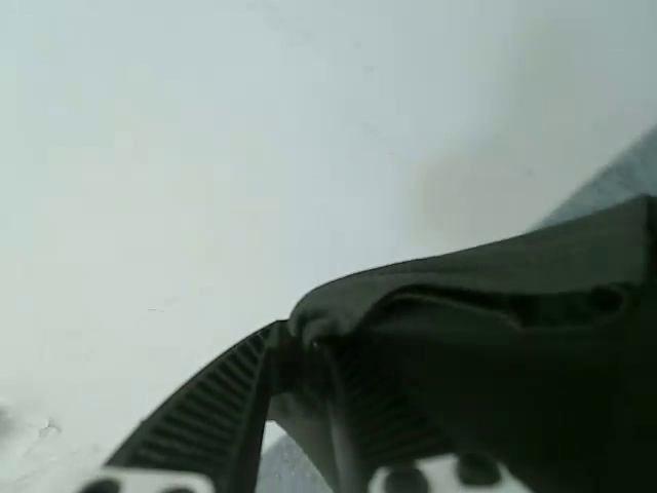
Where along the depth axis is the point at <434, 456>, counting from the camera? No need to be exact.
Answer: 3in
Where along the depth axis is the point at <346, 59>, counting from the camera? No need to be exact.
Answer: 12in
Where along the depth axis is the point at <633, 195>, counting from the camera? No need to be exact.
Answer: 12in
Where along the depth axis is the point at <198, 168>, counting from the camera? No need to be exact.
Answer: 13in
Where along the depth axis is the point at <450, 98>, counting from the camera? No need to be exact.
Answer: 12in
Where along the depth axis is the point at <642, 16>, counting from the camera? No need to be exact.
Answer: 12in
